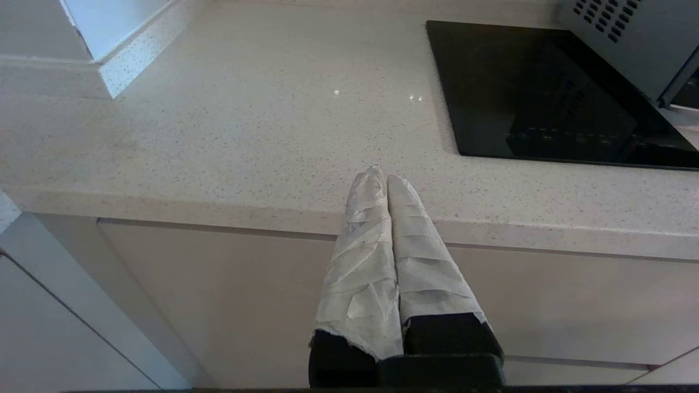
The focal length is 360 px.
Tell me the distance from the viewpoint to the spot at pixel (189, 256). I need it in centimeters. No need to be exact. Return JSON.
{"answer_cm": 47}
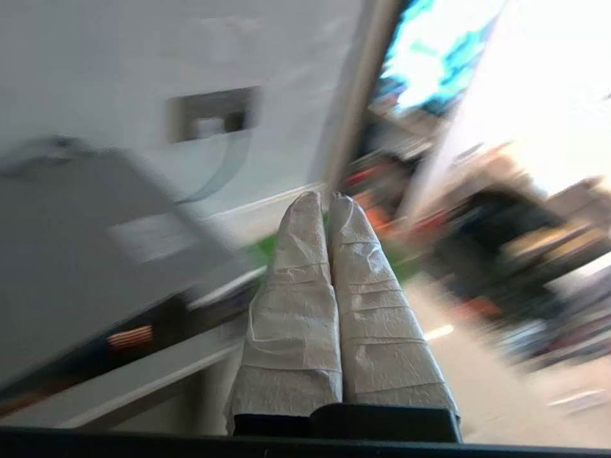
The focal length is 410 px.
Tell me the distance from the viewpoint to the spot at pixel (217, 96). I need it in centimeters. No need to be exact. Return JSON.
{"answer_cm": 69}
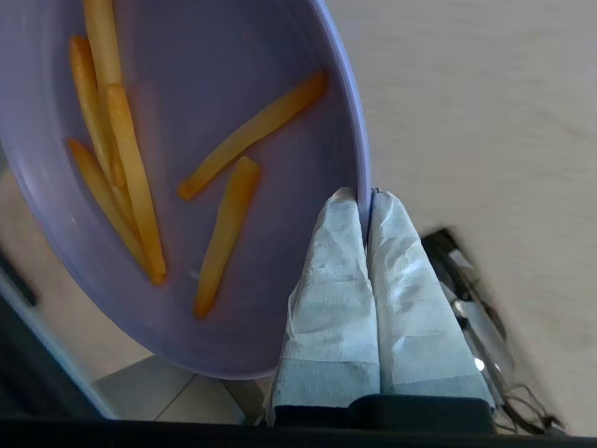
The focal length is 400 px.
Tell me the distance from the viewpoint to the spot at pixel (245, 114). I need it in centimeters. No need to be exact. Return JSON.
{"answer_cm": 18}
